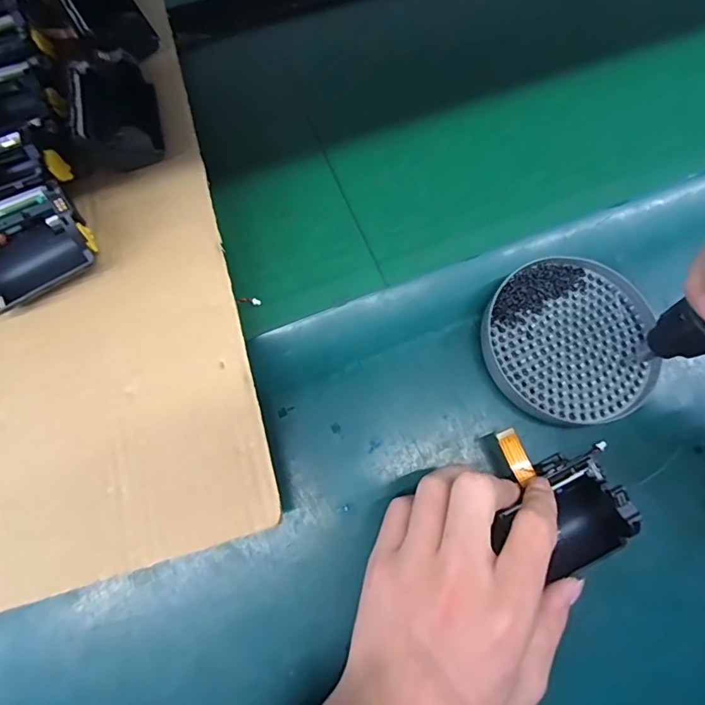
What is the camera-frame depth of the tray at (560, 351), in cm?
33.9
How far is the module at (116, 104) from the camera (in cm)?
33.0
